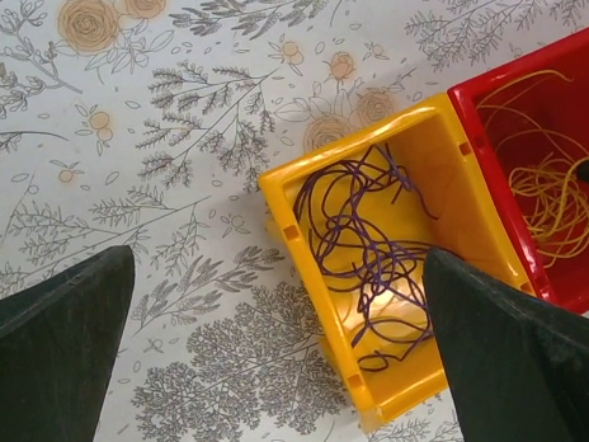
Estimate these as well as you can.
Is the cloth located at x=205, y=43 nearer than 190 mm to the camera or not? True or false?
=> False
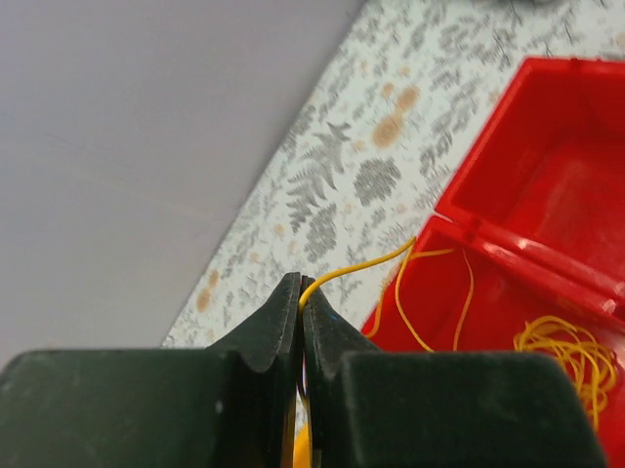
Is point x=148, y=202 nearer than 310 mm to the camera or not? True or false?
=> False
